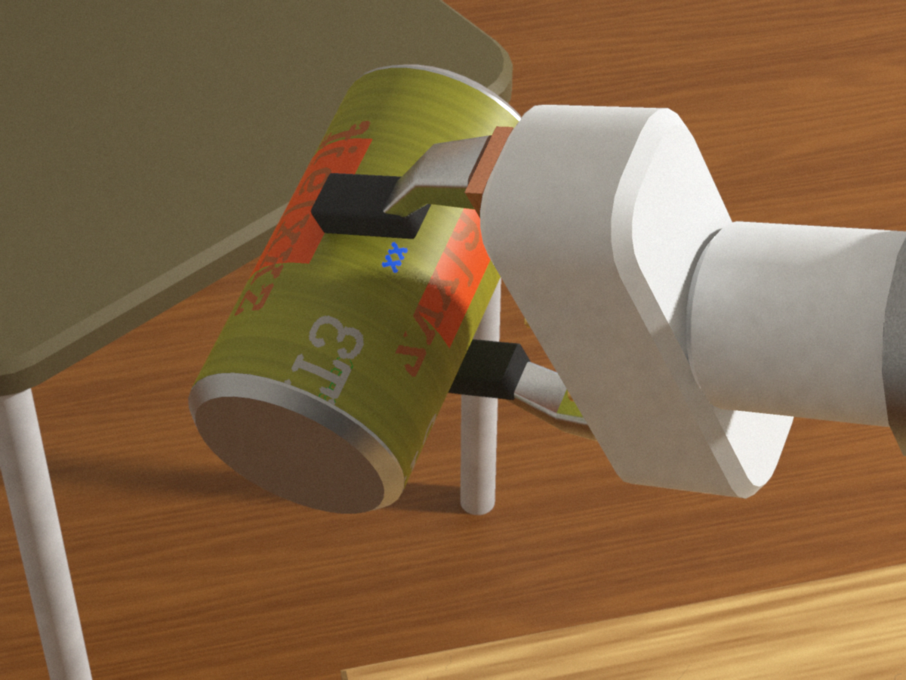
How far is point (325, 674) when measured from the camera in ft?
5.538

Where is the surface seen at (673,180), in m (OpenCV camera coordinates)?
(0.056, -0.040, 0.560)

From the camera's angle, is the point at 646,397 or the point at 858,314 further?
the point at 646,397

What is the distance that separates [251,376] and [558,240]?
0.100m

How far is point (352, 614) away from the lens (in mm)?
1725

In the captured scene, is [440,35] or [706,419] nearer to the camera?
[706,419]

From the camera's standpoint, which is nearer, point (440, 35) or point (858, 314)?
point (858, 314)

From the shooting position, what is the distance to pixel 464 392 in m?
0.666

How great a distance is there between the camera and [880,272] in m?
0.546

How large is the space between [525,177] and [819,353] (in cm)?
8.6

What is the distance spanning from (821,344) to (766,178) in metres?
1.529

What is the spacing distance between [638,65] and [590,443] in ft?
1.593

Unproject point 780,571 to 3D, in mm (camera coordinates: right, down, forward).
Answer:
(260, 184, 1755)

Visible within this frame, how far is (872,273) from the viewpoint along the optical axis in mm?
547

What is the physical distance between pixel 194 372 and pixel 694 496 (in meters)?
0.439

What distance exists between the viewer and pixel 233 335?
2.013ft

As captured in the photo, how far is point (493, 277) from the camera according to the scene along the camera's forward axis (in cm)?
64.6

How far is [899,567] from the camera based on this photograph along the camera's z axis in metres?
0.967

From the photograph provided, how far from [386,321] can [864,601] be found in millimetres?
414

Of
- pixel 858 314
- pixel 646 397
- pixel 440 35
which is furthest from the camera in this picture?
pixel 440 35

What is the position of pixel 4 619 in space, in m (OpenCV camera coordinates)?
(-0.349, 0.218, 1.721)

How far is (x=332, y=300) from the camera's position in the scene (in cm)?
60.8

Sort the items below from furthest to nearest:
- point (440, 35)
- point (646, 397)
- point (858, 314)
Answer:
point (440, 35), point (646, 397), point (858, 314)
